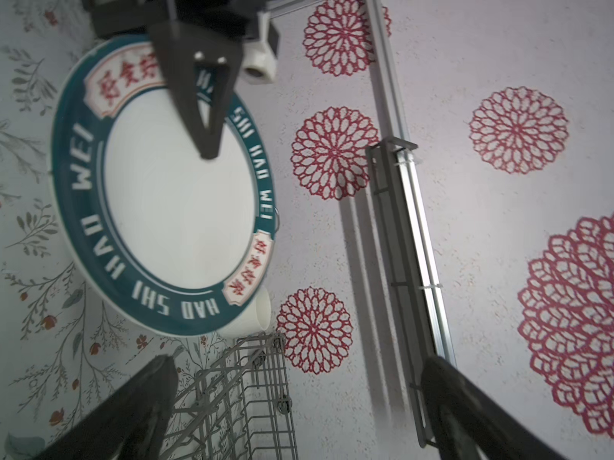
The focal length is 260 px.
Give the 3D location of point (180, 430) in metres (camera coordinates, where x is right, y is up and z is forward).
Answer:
(-0.179, -0.263, 0.362)

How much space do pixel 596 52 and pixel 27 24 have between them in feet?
2.921

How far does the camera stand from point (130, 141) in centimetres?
15.5

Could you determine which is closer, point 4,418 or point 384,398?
point 4,418

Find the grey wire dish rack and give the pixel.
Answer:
(245, 398)

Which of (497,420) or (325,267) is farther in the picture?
(325,267)

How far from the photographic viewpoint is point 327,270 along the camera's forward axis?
0.579m

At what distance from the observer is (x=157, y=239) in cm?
16.8

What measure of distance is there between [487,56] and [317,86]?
36.4 cm

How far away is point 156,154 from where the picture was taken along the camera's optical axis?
0.169m

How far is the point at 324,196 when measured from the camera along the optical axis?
1.949ft

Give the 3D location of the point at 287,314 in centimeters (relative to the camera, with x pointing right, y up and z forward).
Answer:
(-4.6, -17.7, 58.8)

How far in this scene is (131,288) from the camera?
144 millimetres

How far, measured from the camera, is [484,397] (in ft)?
0.248

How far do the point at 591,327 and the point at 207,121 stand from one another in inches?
26.84

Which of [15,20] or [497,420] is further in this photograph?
[15,20]

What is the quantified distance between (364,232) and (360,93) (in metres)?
0.302

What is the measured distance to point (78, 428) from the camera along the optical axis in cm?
6.2
